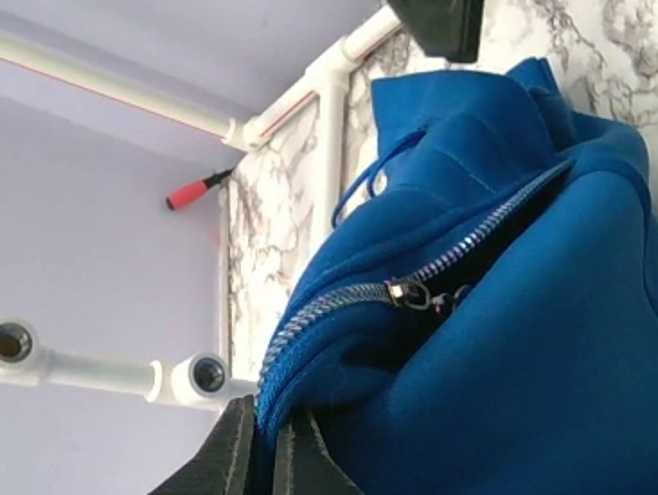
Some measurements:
- Determine whether the spot at pixel 577,323 is located at a distance greater than 30 centimeters from the camera.
- nope
- What distance separates the spot at pixel 400,339 from the camera?
- 17.0 centimeters
- Now find how far the spot at pixel 400,339 is from the spot at pixel 153,432.
- 67.5 centimeters
- Please tell me the depth of the spot at pixel 153,432 as seen from the camera.
- 78.0 centimeters
